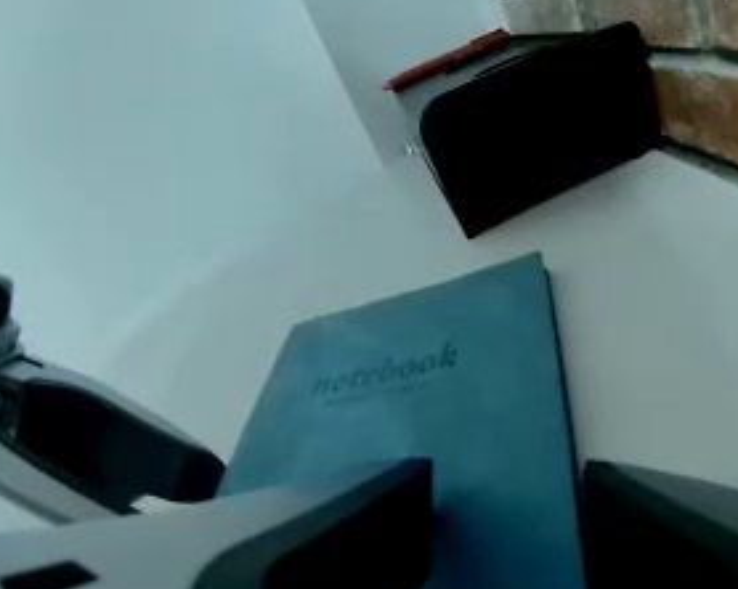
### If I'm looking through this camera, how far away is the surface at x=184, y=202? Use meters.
0.514 meters

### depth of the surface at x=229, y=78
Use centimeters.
42.8 centimeters

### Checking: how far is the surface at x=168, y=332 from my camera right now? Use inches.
16.1 inches

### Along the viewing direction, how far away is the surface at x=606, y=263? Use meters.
0.155 meters

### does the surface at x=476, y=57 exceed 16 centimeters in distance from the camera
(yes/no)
Yes

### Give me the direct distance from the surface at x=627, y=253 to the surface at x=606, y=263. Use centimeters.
1.1 centimeters

